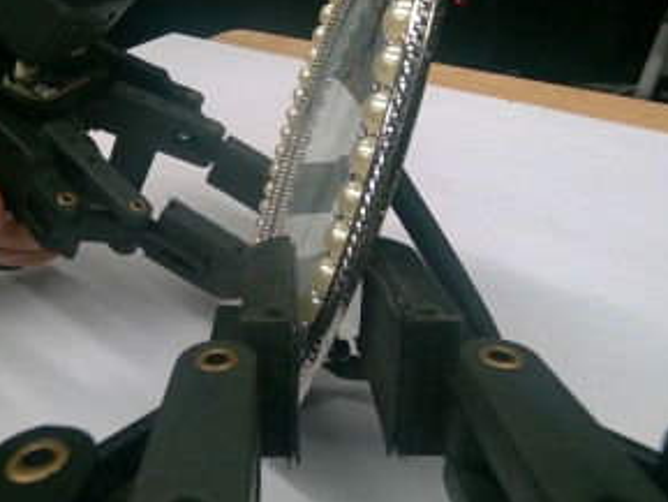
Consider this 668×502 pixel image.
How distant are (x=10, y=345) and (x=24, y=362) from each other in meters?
0.01

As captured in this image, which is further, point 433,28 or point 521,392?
point 433,28

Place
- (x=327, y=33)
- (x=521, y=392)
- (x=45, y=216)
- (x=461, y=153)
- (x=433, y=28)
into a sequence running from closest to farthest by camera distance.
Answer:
(x=521, y=392) → (x=433, y=28) → (x=327, y=33) → (x=45, y=216) → (x=461, y=153)

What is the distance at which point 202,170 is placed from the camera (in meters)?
0.33

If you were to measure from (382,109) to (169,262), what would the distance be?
11.1 cm

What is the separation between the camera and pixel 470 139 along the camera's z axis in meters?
0.36

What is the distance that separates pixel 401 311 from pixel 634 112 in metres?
0.43

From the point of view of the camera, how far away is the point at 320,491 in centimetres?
17.4

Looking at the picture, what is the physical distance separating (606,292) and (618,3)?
1727mm

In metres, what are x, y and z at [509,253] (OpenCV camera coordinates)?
(0.090, 0.001, 0.272)

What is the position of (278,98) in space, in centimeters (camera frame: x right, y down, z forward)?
(-4.7, -12.8, 41.7)

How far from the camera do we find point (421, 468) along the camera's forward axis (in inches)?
7.16

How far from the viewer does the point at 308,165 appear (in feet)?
0.40

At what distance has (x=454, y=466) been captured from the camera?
3.06 inches

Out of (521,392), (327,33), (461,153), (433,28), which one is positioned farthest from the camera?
(461,153)

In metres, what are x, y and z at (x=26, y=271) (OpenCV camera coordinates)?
(-0.167, 0.011, 0.256)

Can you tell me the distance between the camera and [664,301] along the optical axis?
248mm

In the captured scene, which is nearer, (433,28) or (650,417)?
(433,28)

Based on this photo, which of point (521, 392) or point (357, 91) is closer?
point (521, 392)

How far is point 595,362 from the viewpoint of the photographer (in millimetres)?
220

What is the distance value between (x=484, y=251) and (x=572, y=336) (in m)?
0.06

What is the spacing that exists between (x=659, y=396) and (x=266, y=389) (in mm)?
193

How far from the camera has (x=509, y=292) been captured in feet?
0.82
